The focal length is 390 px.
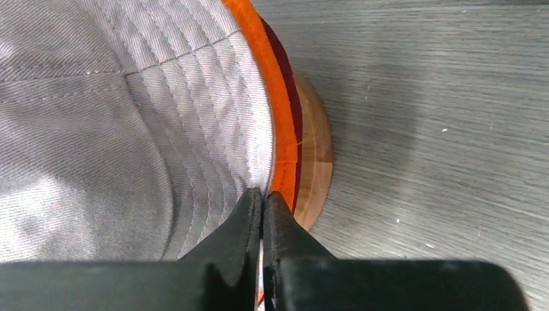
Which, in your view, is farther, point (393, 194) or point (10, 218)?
point (393, 194)

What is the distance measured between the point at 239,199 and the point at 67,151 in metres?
0.06

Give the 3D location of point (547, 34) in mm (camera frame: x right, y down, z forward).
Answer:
(131, -58, 184)

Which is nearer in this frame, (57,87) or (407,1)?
(57,87)

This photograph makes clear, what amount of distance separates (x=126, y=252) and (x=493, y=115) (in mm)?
184

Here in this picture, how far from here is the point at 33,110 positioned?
0.11 metres

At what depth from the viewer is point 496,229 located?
0.641 ft

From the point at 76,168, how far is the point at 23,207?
0.056ft

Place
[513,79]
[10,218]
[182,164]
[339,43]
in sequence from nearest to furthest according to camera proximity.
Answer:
[10,218] < [182,164] < [513,79] < [339,43]

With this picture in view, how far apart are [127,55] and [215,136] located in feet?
0.14

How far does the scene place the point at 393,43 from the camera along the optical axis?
23.2 centimetres

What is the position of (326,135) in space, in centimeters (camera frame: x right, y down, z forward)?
(3.3, -1.3, 24.5)

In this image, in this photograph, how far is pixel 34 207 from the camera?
0.11m

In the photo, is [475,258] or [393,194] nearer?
[475,258]

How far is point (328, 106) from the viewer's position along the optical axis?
0.26 m

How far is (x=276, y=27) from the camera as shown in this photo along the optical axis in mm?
292

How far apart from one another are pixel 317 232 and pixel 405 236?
6.1 cm

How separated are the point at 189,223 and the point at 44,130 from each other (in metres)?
0.06

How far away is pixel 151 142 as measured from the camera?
0.13 m

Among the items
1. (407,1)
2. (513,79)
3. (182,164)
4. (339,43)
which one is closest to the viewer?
(182,164)

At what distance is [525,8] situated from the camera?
0.623ft

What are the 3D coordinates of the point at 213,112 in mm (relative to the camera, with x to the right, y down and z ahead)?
(-23, -16, 142)

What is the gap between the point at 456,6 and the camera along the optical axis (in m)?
0.21
